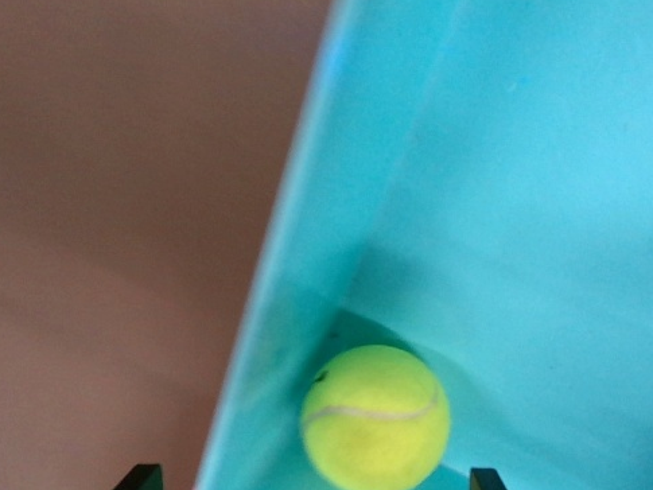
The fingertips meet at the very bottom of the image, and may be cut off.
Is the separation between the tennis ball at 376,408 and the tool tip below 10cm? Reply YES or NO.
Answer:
YES
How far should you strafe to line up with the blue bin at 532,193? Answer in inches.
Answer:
It's 3.6in to the right.
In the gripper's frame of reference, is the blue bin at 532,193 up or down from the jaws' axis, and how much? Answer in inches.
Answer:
Shift 3.7in up.
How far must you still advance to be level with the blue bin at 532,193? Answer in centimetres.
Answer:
Estimated 7.8cm.
